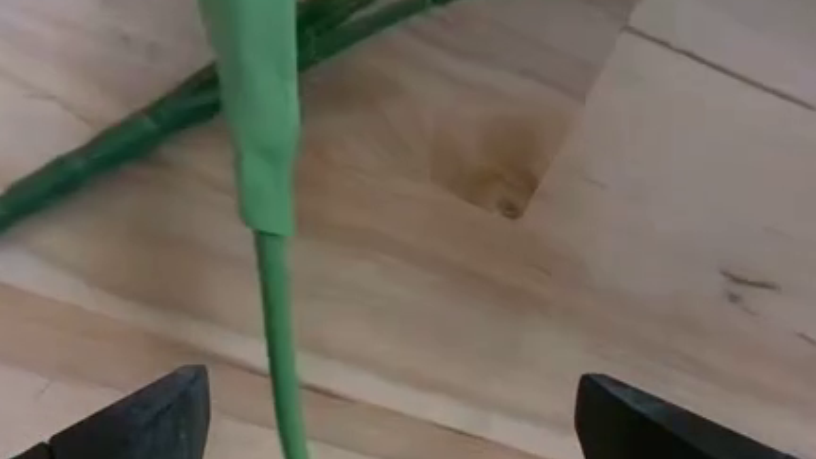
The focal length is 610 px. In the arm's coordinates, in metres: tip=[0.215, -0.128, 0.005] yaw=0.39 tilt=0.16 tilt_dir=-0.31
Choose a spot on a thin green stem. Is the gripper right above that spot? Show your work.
Thin green stem: pixel (286, 365)
Where the gripper would land: (391, 375)
Gap right in the picture ≈ -0.020 m
Gap up in the picture ≈ 0.004 m
Picture right, in the arm's axes = (cos(yaw), sin(yaw)) = (cos(0.39), sin(0.39)) = (0.925, 0.380)
Picture up, in the arm's axes = (-sin(yaw), cos(yaw)) = (-0.380, 0.925)
Move = gap right × picture right + gap up × picture up = -0.020 × (0.925, 0.380) + 0.004 × (-0.380, 0.925) = (-0.020, -0.004) m
New position = tip + move = (0.215, -0.128) + (-0.020, -0.004) = (0.195, -0.132) m
Distance to move = √((-0.020)² + (-0.004)²) = 0.02040 m
Lined up (within 0.02 m)? 0.02040 ≥ 0.02, so no
